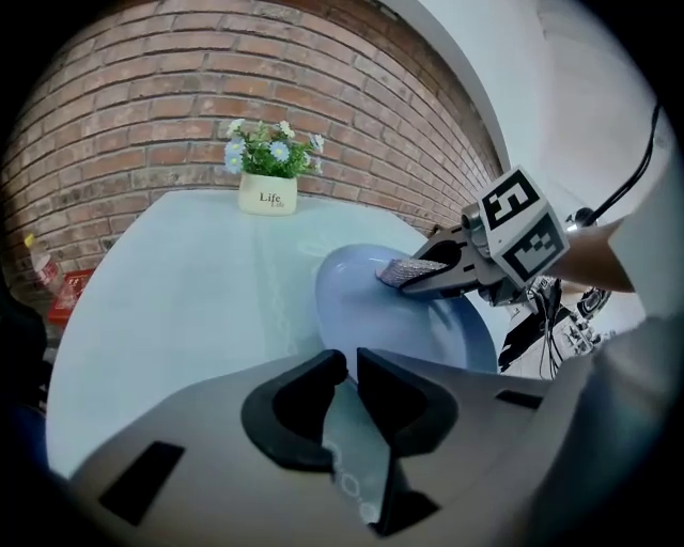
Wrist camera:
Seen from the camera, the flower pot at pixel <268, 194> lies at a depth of 10.5 inches.
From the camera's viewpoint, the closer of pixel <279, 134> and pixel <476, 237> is pixel <476, 237>.
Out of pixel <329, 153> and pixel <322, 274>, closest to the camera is pixel <322, 274>.
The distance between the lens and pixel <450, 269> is 6.4 inches.
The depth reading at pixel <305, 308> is 6.4 inches.
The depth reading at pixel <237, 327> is 4.8 inches.
